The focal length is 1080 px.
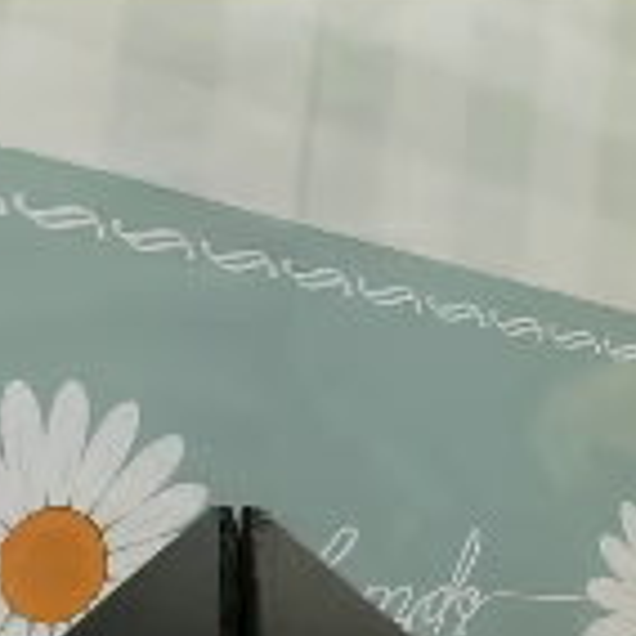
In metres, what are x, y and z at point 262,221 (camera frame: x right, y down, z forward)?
(-0.021, -0.035, 0.397)

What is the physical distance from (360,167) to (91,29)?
11.7 centimetres

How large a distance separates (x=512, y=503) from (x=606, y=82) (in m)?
0.198

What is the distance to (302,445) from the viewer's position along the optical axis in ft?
1.317

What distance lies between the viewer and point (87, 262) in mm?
357

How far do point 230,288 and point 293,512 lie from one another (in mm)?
86

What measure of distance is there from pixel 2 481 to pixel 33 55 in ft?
0.455

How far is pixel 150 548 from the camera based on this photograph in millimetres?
362

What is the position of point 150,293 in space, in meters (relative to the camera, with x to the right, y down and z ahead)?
(-0.058, -0.009, 0.370)

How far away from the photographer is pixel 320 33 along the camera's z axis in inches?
16.43

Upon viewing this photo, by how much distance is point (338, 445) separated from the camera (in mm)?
410

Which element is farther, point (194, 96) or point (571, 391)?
point (571, 391)

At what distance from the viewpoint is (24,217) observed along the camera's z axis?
0.346 meters

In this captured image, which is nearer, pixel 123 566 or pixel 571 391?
pixel 123 566

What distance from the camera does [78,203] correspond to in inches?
14.06

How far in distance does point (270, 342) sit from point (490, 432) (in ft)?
0.373

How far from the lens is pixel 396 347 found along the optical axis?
1.410ft

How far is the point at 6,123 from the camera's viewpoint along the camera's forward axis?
345mm

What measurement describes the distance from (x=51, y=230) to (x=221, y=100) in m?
0.082

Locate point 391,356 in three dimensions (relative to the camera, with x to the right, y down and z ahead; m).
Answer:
(0.029, 0.015, 0.428)
